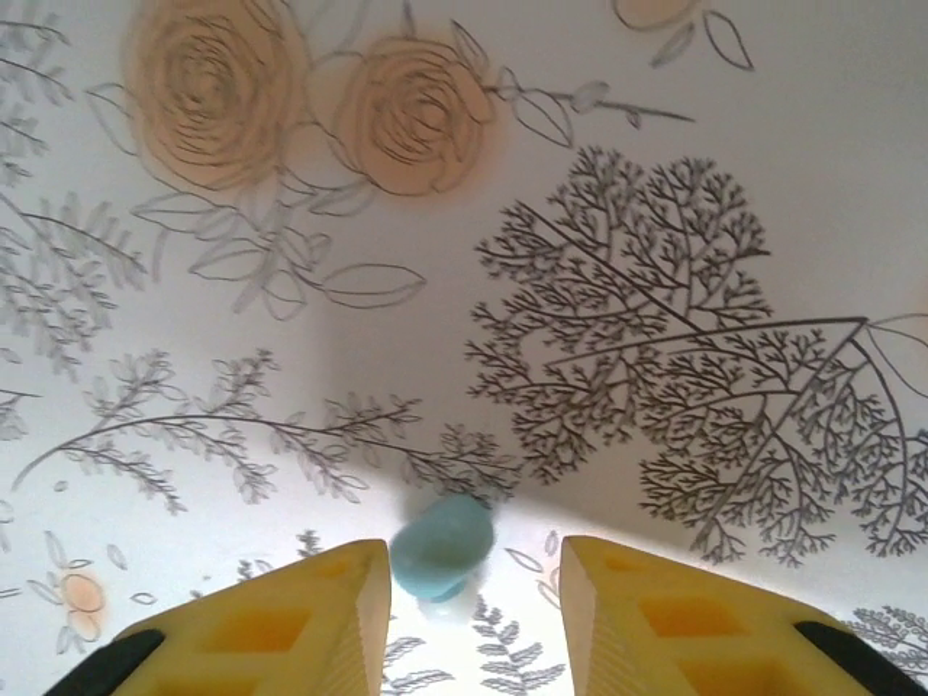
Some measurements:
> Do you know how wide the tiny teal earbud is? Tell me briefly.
I'd estimate 1.4 centimeters.
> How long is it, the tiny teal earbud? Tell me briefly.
Around 2.2 centimeters, longest side.
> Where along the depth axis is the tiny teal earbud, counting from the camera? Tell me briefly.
About 10.6 centimeters.
